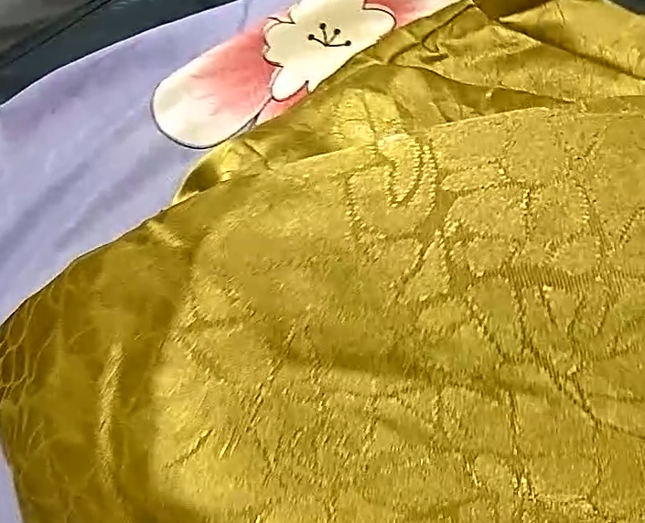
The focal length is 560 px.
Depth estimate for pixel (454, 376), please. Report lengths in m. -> Approximately 0.098m
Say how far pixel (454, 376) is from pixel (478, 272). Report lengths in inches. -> Approximately 0.8in
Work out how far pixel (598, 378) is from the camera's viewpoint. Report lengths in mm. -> Approximately 90mm
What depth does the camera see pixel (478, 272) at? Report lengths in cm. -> Approximately 10.2cm
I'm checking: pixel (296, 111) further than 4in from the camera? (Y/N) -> Y
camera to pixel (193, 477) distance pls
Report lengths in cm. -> Approximately 10.3cm
